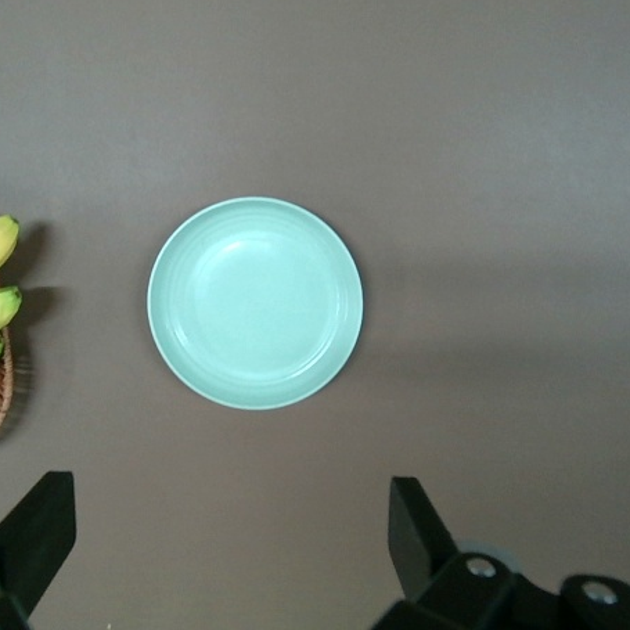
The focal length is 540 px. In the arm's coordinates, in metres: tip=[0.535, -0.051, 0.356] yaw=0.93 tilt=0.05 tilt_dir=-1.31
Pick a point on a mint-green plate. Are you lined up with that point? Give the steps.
Mint-green plate: at (256, 294)
Where the gripper would land: (268, 319)
Error right in the picture ≈ -0.011 m
Error up in the picture ≈ 0.024 m
Picture right, in the arm's axes = (cos(yaw), sin(yaw)) = (cos(0.93), sin(0.93)) = (0.598, 0.802)
Picture up, in the arm's axes = (-sin(yaw), cos(yaw)) = (-0.802, 0.598)
Move = error right × picture right + error up × picture up = -0.011 × (0.598, 0.802) + 0.024 × (-0.802, 0.598) = (-0.026, 0.006) m
Target = tip + move = (0.535, -0.051) + (-0.026, 0.006) = (0.509, -0.045) m
Length of the move = √((-0.026)² + 0.006²) = 0.027 m
Lined up (within 0.02 m)? 0.027 ≥ 0.02, so no
